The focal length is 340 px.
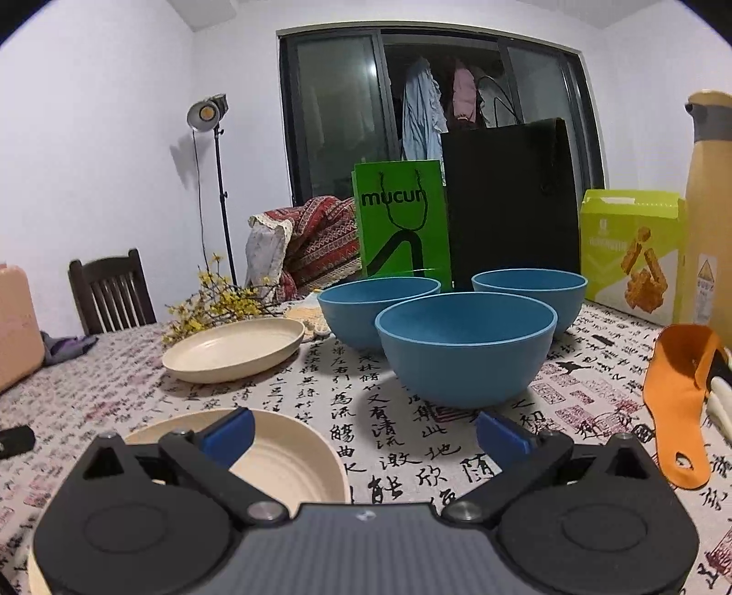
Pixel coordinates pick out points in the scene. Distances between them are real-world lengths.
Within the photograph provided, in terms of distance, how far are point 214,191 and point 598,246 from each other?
189.5cm

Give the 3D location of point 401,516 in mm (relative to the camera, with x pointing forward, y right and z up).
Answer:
(54, 6, -33)

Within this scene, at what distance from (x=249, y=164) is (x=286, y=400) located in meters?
1.893

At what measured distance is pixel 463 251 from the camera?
63.9cm

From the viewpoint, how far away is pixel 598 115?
1.812 metres

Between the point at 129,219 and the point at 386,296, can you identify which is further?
the point at 129,219

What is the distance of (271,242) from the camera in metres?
1.082

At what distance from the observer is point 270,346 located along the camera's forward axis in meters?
0.460

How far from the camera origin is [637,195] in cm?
36.5

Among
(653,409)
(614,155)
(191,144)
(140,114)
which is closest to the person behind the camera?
(653,409)

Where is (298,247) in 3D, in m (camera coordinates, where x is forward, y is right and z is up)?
(1.191, -0.247, 0.300)

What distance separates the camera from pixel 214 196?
1714 mm

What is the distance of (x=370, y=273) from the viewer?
2.158ft

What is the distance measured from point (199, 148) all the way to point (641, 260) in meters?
2.101

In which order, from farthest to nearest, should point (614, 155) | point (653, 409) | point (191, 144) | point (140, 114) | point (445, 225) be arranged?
1. point (614, 155)
2. point (191, 144)
3. point (140, 114)
4. point (445, 225)
5. point (653, 409)

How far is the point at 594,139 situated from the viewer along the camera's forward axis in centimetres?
193.1

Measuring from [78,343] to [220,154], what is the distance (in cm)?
154.0

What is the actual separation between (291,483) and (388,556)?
16.4 cm

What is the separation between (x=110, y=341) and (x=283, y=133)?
1.674m

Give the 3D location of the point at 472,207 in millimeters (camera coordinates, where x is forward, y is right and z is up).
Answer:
(600, 202, 237)

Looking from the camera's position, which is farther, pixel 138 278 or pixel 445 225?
pixel 138 278

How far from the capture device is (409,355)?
232mm
